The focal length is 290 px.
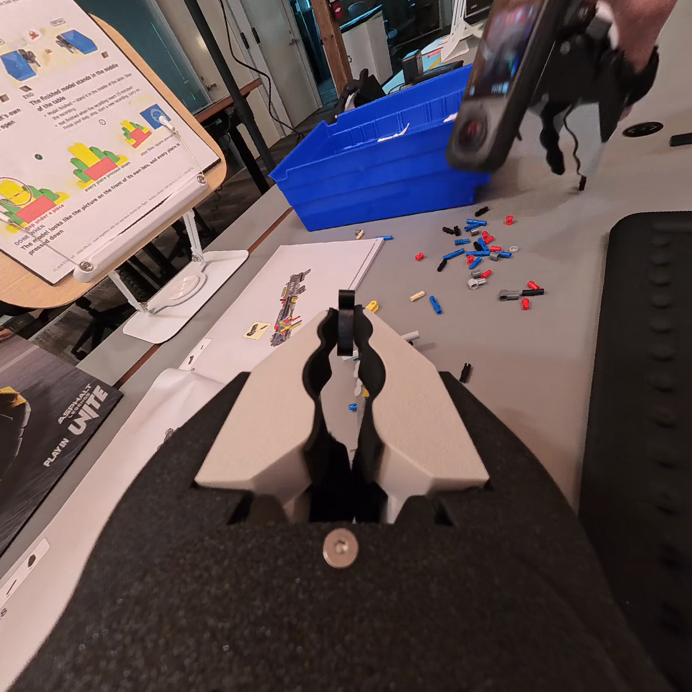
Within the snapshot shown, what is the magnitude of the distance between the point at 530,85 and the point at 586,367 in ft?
0.620

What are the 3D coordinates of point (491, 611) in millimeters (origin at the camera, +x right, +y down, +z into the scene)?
(21, 39, 43)

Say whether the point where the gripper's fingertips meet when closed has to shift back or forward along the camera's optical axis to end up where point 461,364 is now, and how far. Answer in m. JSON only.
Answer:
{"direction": "forward", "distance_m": 0.085}

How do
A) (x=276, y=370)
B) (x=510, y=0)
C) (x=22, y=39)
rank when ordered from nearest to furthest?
1. (x=276, y=370)
2. (x=510, y=0)
3. (x=22, y=39)

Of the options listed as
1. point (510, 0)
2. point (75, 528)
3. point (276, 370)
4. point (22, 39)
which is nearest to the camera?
point (276, 370)

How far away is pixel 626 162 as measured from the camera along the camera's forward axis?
1.050ft

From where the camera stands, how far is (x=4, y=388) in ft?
0.953

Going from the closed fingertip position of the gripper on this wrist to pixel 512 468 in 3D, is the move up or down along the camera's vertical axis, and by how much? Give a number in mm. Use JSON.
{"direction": "down", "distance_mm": 43}

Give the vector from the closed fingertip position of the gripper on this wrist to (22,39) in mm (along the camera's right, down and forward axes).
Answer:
(-363, -330, 173)

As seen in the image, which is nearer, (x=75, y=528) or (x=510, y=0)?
(x=510, y=0)

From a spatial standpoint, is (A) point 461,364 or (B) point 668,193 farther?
(B) point 668,193

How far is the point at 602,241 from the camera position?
0.264 metres

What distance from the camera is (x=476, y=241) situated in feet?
1.048

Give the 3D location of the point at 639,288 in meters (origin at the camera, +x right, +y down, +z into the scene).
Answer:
(0.205, -0.040, 0.203)

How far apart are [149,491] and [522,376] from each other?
22.9 centimetres

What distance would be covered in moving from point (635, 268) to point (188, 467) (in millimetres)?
301

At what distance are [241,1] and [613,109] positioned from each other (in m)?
5.797

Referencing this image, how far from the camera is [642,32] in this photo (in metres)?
0.194

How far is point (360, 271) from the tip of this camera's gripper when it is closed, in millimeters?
228

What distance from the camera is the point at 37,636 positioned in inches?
8.60

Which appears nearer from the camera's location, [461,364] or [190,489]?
[190,489]

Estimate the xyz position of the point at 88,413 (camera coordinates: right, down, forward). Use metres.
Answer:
(-0.311, 0.082, 0.350)

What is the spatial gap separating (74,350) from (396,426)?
2.772 metres

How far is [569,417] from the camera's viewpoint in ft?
0.610

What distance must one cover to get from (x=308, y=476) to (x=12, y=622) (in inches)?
14.24

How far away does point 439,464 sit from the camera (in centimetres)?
6.7

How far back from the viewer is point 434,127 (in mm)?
313
